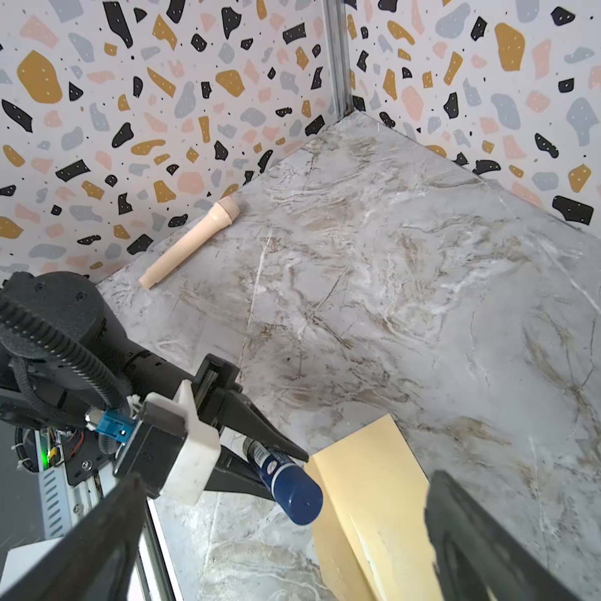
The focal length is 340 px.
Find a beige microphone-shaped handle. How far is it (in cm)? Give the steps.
Location: (225, 211)
Endpoints: (146, 288), (235, 202)
Size in pixels = √((235 - 146)² + (288 - 202)²) = 124 px
Physical size ≈ 23.2 cm
Distance = focal length · physical size / size in pixels = 340 · 23.2 / 124 = 63.6 cm
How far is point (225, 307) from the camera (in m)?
0.586
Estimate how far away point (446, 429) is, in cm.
40.8
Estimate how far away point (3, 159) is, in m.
0.564
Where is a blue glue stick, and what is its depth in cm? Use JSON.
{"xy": [298, 495], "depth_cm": 21.8}
